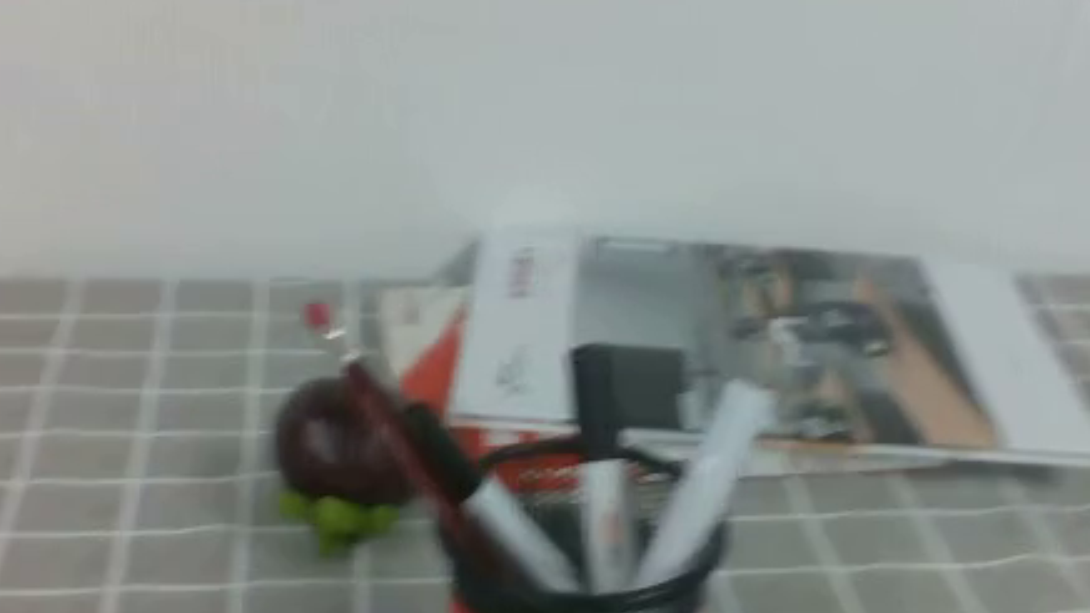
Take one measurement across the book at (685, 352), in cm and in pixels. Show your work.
True span ≈ 33.4 cm
Edges: (378, 326), (1074, 385)
Span in pixels = √((1074 − 378)² + (385 − 326)²) = 698 px
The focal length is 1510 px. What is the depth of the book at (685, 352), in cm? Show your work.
Distance = focal length × true span / span in pixels = 1510 × 33.4 / 698 = 72.3 cm
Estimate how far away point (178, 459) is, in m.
0.67
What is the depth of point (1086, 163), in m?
0.81
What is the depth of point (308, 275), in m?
0.83
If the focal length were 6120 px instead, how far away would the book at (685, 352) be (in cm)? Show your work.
Distance = focal length × true span / span in pixels = 6120 × 33.4 / 698 = 292.8 cm
